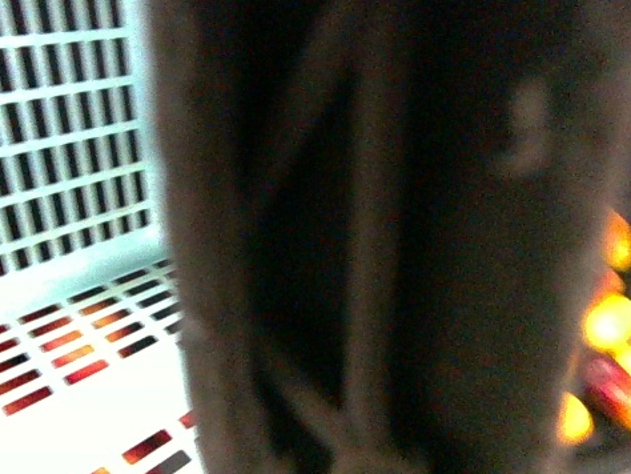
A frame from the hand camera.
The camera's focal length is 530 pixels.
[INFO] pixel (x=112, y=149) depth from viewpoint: 29.4 centimeters.
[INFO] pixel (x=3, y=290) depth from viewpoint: 27.3 centimeters.
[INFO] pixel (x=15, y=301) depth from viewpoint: 27.8 centimeters.
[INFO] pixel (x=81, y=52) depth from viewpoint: 26.4 centimeters.
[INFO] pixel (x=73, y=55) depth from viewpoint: 26.2 centimeters.
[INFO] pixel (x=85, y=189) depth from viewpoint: 28.7 centimeters.
